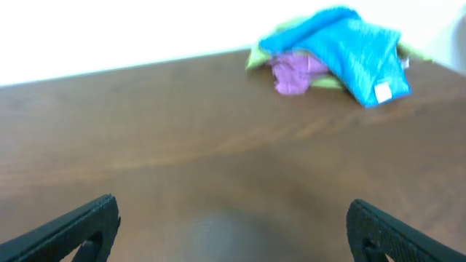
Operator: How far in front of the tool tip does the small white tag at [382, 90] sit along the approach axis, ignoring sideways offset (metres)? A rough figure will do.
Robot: 0.31 metres
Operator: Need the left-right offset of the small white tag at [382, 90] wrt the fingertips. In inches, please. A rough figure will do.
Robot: Right: 10 inches
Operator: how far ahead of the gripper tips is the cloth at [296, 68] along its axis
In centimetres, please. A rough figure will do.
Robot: 38 centimetres
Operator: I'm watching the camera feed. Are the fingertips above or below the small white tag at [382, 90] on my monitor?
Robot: Below
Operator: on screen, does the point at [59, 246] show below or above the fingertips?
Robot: Below
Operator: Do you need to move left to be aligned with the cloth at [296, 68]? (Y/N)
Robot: N
